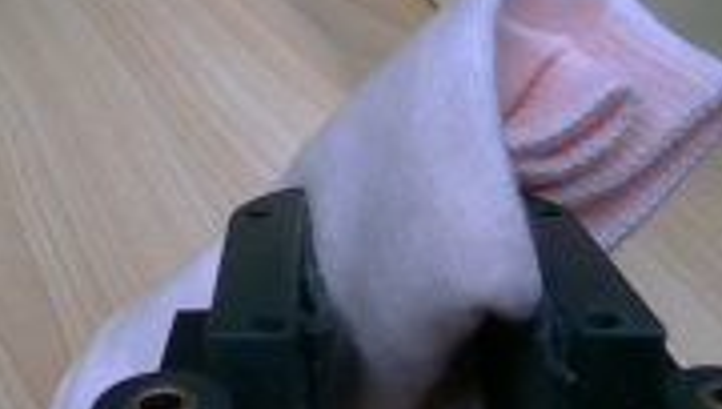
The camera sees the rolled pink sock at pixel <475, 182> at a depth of 8.3 cm.
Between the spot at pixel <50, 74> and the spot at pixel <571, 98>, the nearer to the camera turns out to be the spot at pixel <571, 98>.
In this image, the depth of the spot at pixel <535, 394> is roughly 7.8 cm.
